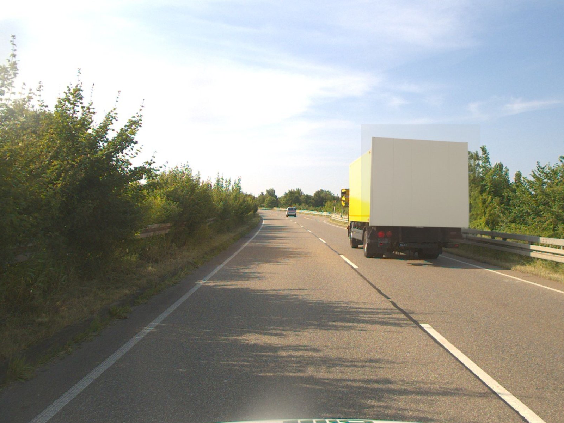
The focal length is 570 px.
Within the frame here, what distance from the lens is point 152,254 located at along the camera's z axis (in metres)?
14.2

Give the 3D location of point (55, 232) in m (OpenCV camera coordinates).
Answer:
(-3.30, 0.30, 8.39)

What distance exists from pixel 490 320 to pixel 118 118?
22.5 ft

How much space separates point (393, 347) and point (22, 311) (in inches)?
180

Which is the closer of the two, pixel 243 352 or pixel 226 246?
pixel 243 352

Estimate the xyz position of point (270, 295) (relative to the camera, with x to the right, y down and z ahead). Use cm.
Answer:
(-20, 145, 1029)

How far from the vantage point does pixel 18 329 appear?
20.8ft

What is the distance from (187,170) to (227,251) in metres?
3.34

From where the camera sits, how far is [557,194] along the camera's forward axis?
23845 millimetres

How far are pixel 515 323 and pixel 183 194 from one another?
41.5 ft

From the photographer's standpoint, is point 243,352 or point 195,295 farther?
point 195,295

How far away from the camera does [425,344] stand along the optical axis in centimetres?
663

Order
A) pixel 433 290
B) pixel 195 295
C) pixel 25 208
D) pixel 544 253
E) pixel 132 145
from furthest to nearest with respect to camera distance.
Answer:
pixel 544 253 → pixel 433 290 → pixel 195 295 → pixel 132 145 → pixel 25 208

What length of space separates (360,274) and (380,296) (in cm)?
367

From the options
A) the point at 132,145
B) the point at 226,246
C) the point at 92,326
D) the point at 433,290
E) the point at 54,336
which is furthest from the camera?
the point at 226,246

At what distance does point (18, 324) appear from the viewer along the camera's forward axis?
21.3ft

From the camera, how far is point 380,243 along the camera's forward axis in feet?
57.0

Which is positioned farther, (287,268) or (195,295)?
(287,268)

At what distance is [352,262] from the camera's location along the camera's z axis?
16.9 m

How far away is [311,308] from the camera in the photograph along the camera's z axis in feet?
29.5

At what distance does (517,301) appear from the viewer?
9.76 m

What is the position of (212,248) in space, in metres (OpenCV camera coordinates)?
(-2.36, 1.20, 19.38)

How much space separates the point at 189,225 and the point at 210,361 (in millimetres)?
14643
